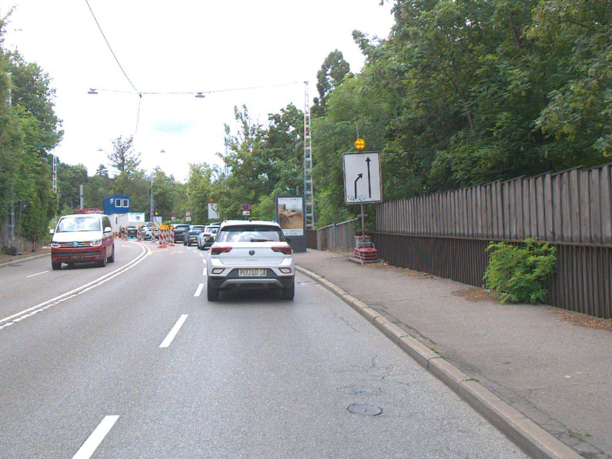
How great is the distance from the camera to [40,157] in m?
44.5

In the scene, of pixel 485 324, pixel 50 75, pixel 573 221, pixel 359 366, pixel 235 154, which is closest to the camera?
pixel 359 366

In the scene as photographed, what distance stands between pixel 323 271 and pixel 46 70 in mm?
32435

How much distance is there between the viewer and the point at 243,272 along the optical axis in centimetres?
1271

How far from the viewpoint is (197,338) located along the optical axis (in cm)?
896

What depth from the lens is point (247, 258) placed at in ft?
41.9

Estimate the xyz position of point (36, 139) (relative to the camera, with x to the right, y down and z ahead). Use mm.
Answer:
(-16103, -5163, 40228)

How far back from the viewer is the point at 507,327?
8632 mm

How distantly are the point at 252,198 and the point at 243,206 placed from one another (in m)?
5.29

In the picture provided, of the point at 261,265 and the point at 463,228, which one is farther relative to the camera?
the point at 463,228

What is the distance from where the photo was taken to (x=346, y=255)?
2697cm

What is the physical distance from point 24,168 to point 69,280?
76.0 feet

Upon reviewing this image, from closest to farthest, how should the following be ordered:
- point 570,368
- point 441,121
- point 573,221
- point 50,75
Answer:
point 570,368 → point 573,221 → point 441,121 → point 50,75

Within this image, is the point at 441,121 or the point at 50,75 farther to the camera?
the point at 50,75

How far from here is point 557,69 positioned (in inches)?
682

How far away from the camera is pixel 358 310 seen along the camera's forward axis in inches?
467

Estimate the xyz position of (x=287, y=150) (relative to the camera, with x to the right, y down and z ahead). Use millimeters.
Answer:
(-1757, -7137, 64505)

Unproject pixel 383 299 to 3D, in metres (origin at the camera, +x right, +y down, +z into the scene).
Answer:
(1.40, 1.20, 12.36)

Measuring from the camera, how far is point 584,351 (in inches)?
275

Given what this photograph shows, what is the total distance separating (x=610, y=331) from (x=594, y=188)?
2.30 metres

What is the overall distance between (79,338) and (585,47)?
9171 mm

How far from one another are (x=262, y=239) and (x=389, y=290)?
112 inches

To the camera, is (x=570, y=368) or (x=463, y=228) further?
(x=463, y=228)
